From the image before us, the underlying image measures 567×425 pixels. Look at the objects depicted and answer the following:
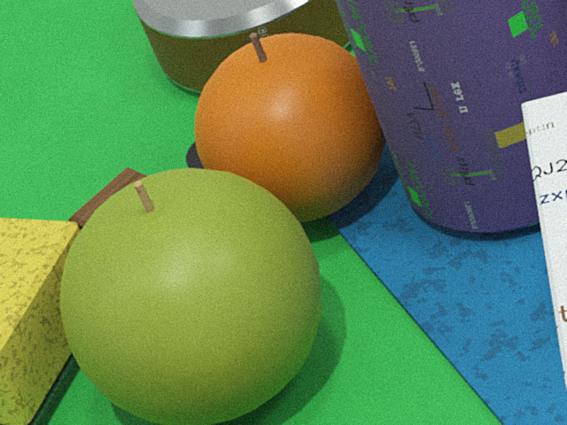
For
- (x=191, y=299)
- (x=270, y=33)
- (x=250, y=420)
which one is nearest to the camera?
(x=191, y=299)

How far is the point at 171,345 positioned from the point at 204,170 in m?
0.059

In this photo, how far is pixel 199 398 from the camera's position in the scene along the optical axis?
586 mm

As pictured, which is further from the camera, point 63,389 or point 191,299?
point 63,389

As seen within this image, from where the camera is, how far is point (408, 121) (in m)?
0.615

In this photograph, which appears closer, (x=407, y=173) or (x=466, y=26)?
(x=466, y=26)

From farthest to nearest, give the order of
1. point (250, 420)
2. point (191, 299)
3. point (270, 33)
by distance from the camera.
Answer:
point (270, 33), point (250, 420), point (191, 299)

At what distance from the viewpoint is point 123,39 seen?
794 millimetres

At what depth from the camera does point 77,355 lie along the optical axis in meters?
0.600

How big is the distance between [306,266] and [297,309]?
14mm

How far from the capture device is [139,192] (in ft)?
1.918

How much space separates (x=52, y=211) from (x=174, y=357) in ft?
0.533

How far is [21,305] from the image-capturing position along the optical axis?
632 mm

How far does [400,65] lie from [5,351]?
14.7 centimetres

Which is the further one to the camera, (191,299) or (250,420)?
(250,420)

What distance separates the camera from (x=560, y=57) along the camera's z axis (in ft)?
1.982

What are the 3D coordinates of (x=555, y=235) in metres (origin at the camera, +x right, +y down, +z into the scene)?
(0.045, 0.004, 0.343)

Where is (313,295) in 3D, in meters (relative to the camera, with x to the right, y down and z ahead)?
(0.009, 0.024, 0.599)

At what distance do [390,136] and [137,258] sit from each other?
0.097 metres

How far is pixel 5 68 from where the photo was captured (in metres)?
0.804

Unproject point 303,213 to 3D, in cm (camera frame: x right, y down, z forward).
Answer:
(0.6, 0.0, 65.4)

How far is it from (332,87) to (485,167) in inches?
2.26

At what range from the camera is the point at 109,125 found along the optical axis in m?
0.754
